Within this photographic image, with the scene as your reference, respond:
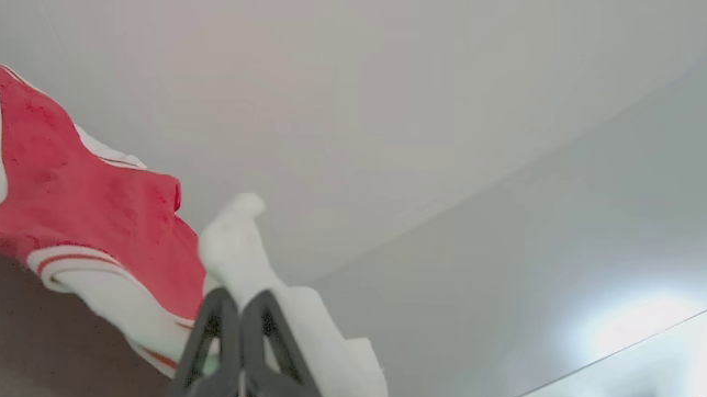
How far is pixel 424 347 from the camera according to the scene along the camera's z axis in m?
1.130

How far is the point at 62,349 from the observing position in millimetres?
232

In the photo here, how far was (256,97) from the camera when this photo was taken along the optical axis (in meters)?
0.623

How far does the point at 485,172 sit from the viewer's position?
82.3cm

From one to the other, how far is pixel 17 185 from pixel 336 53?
416 mm

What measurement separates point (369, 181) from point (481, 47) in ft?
0.718

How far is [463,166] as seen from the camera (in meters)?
0.802

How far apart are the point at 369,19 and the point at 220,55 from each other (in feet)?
0.538

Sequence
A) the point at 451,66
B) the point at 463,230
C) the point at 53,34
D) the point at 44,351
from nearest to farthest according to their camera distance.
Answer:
the point at 44,351
the point at 53,34
the point at 451,66
the point at 463,230

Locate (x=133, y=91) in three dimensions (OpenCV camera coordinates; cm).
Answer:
(-24.0, -11.9, 56.6)

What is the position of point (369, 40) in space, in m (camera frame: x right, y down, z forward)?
(0.015, -0.175, 0.619)

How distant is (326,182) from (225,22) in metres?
0.272

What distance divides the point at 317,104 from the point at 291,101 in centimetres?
3.4

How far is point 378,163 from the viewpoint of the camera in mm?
752

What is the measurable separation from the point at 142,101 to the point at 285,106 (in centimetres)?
16.8

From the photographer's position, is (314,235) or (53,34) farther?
(314,235)

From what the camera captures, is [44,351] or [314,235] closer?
[44,351]

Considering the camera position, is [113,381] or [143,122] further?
[143,122]

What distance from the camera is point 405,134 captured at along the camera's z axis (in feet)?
2.403

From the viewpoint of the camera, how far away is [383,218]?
0.833 m

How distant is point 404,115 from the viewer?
70.9 cm

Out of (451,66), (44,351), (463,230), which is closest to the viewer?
(44,351)

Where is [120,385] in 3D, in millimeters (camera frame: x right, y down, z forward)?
(-118, 96, 257)
